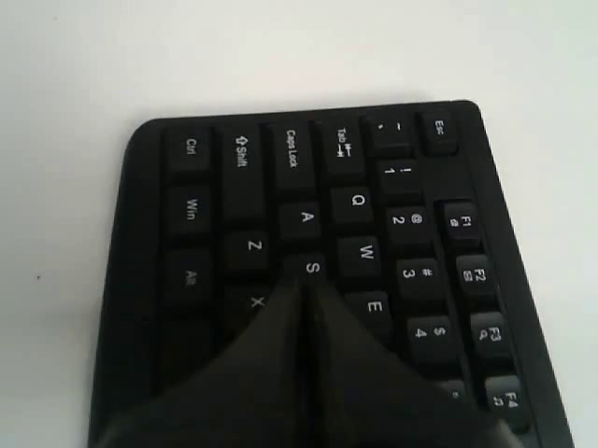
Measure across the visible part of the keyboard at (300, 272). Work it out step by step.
Physical size: about 13.9 cm
Endpoints: (107, 272), (524, 274)
Size in the image = sqrt((524 - 107)^2 + (274 - 272)^2) = 417 px
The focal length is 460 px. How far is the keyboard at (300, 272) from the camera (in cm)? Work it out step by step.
Depth = focal length * physical size / size in the image = 460 * 13.9 / 417 = 15.3 cm
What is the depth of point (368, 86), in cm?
20.4
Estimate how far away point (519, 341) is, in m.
0.146
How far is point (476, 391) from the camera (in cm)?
13.9
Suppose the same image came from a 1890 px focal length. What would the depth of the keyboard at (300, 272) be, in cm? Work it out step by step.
Depth = focal length * physical size / size in the image = 1890 * 13.9 / 417 = 63.0 cm
